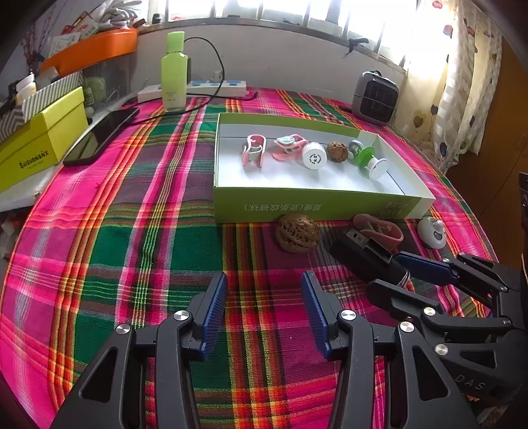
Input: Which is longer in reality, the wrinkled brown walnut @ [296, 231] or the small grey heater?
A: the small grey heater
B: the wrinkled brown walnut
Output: A
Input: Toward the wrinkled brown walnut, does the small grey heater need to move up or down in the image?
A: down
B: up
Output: A
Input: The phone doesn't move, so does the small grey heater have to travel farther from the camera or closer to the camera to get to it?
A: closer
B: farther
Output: A
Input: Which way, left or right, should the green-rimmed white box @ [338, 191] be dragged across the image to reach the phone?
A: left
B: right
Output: A
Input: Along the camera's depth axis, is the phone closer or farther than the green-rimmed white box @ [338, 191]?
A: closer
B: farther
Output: B
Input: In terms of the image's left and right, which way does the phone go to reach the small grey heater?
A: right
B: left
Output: A
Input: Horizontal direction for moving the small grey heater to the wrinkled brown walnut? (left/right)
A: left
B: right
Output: A
